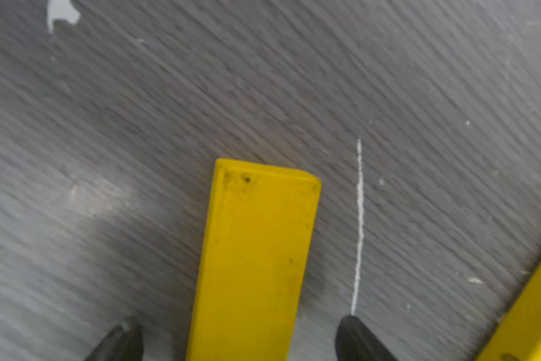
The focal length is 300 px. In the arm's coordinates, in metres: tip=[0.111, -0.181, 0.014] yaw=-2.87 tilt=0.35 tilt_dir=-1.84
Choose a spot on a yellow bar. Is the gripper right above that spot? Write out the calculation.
Yellow bar: pixel (263, 204)
Where the gripper would land: (232, 335)
Offset right in the image ≈ 0.006 m
Offset up in the image ≈ 0.043 m
Image right, in the arm's axes = (cos(yaw), sin(yaw)) = (cos(-2.87), sin(-2.87)) = (-0.963, -0.268)
Image up, in the arm's axes = (-sin(yaw), cos(yaw)) = (0.268, -0.963)
Move = offset right * image right + offset up * image up = 0.006 * (-0.963, -0.268) + 0.043 * (0.268, -0.963) = (0.006, -0.043) m
New position = tip + move = (0.111, -0.181) + (0.006, -0.043) = (0.117, -0.224) m
Length of the move = sqrt(0.006^2 + (-0.043)^2) = 0.043 m
Lined up (within 0.02 m)? 0.043 >= 0.02, so no
